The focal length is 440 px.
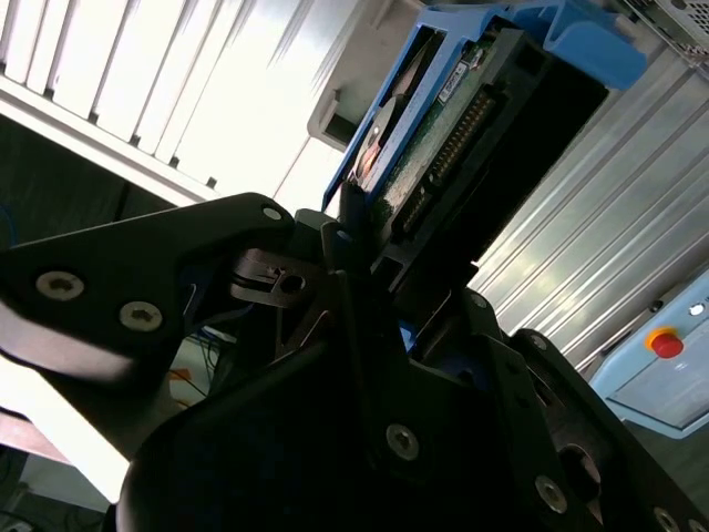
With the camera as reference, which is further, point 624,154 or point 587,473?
point 624,154

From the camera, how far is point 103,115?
1.324 ft

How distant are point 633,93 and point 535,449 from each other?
0.44m

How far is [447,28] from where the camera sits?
14.2cm

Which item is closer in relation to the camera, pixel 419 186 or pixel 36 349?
pixel 36 349

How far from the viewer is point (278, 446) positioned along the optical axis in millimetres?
64

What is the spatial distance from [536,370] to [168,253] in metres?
0.10

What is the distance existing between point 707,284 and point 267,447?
0.56m

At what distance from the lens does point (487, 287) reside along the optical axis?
51.1 centimetres

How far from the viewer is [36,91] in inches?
15.46

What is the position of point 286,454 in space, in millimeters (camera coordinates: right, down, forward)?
(-10, 28, 63)

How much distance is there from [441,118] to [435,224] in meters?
0.03

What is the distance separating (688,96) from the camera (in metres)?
0.41

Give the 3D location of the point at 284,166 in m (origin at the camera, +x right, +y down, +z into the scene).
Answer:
(-0.069, -0.096, 0.433)

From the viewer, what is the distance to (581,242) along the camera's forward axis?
483mm

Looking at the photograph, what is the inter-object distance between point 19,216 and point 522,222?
1.49 metres

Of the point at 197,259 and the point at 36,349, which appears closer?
the point at 36,349

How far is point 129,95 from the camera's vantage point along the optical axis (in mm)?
395

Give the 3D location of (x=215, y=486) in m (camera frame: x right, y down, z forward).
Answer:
(-0.018, 0.028, 0.056)

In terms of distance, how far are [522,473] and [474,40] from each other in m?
0.11

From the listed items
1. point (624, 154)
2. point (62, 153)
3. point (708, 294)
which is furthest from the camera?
point (62, 153)

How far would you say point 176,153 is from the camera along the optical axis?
425mm

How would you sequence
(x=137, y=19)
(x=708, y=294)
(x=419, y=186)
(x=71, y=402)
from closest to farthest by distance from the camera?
1. (x=71, y=402)
2. (x=419, y=186)
3. (x=137, y=19)
4. (x=708, y=294)
